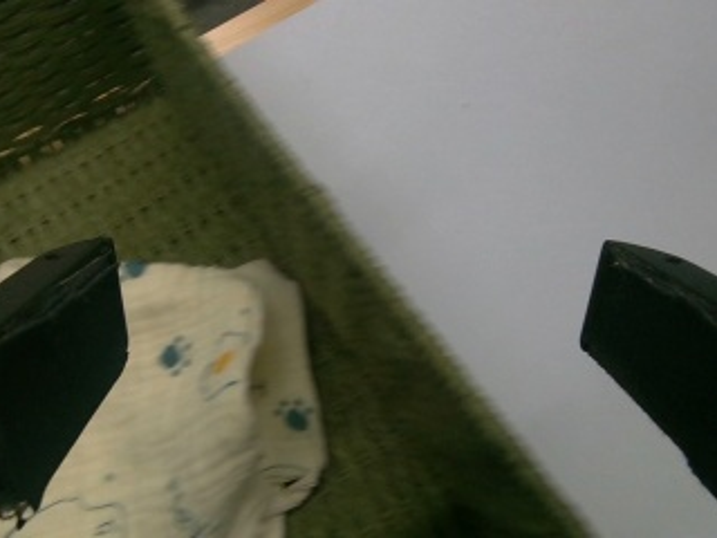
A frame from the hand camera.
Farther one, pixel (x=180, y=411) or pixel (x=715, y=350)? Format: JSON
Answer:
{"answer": "pixel (x=180, y=411)"}
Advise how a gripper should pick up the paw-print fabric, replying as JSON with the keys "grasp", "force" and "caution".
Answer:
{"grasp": "pinch a raised fold or loose edge", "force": "gentle but firm enough that it doesn't slip", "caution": "lift slowly and avoid catching the green material beneath it"}
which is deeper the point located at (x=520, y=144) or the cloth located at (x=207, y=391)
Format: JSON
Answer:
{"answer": "point located at (x=520, y=144)"}
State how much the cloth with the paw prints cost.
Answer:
The photo doesn't show what the cloth cost, so I can't tell.
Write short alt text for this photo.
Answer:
Paw-print cloth on green woven material beside a pale surface
